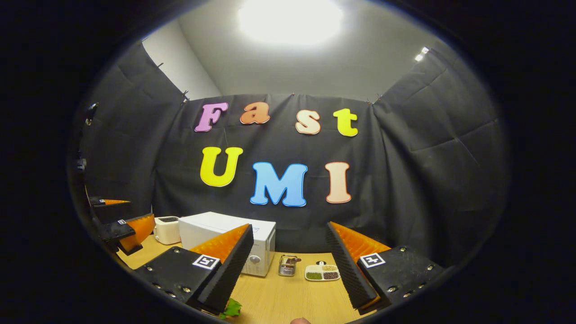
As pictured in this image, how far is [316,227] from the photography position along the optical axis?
2.609 feet

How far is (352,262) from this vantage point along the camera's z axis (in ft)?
0.23

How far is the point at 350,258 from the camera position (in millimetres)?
77

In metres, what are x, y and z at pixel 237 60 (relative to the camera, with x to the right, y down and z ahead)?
(-0.840, -1.903, 1.622)

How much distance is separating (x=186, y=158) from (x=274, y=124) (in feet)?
2.43

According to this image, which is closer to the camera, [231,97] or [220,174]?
[220,174]

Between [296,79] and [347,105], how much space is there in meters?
1.53

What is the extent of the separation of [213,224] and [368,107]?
1446mm

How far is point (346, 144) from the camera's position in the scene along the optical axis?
94.8 centimetres

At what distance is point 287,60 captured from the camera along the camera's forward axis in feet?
5.46

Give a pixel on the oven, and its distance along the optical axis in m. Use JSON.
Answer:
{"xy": [206, 226], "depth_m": 0.496}

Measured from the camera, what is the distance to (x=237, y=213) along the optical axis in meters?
0.83

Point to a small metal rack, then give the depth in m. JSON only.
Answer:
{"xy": [288, 265], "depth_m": 0.467}

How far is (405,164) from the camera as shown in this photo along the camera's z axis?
2.204 ft

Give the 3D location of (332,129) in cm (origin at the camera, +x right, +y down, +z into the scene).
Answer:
(31.2, -29.2, 98.7)

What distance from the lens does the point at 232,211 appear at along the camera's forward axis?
0.83m

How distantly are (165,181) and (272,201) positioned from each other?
2.881 ft

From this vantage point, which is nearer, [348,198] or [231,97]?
[348,198]

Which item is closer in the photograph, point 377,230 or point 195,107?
point 377,230
